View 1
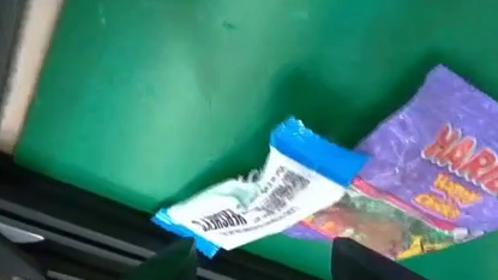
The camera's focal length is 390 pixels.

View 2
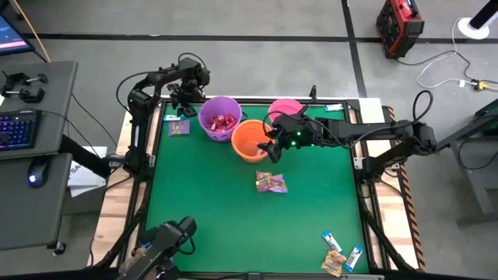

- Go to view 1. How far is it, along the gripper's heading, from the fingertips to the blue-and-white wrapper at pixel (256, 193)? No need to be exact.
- 3 centimeters
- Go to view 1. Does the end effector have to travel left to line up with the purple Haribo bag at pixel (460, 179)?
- nope
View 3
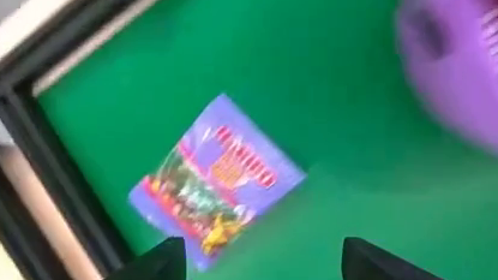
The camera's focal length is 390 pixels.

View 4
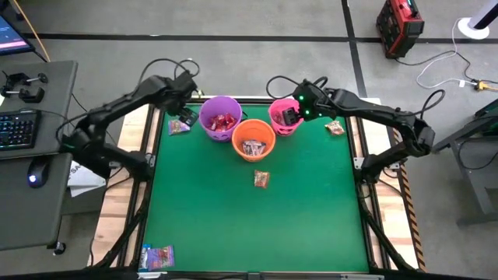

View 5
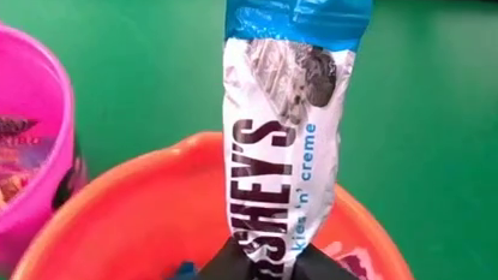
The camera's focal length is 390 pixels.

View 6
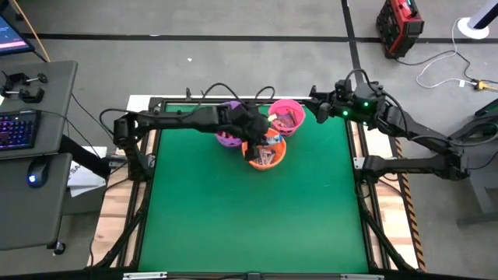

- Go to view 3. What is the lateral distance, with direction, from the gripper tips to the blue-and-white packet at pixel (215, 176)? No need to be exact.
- 2 centimeters to the left
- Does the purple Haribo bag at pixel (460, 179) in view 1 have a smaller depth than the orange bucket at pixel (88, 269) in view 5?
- yep
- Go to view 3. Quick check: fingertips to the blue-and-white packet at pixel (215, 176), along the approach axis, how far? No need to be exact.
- 14 centimeters
